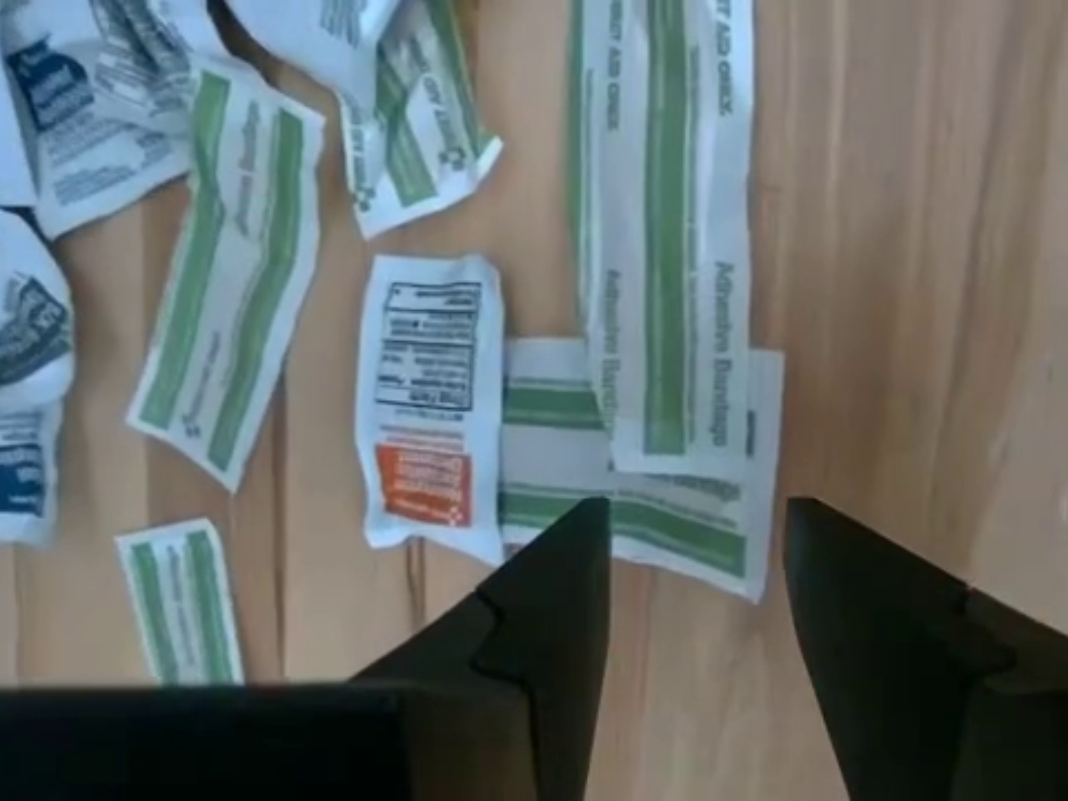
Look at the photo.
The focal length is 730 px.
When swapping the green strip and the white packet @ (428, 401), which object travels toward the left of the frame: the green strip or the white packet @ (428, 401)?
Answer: the green strip
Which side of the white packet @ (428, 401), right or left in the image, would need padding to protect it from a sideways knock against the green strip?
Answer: right
